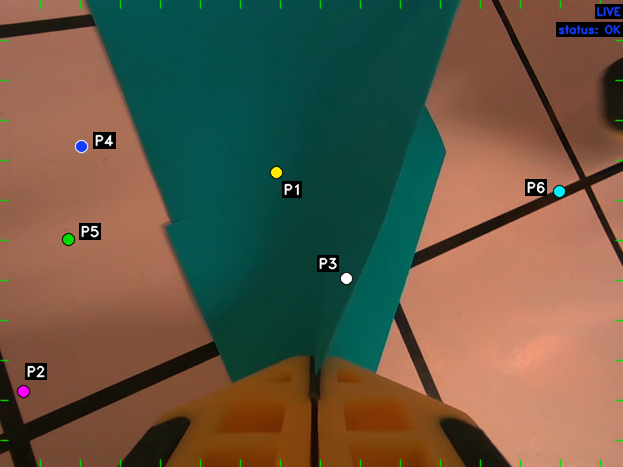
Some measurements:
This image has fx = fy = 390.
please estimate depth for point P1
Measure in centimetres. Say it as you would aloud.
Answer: Eleven centimetres.
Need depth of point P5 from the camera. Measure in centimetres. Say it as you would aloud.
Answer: Ten centimetres.
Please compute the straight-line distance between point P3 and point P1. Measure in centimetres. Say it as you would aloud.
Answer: Four centimetres.
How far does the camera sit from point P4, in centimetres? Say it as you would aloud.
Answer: Ten centimetres.
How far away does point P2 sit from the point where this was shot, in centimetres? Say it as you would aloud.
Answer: Nine centimetres.
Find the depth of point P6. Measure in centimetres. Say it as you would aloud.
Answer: Fifteen centimetres.
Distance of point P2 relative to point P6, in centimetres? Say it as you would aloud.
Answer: Eighteen centimetres.
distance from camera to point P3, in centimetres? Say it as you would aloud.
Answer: Eleven centimetres.
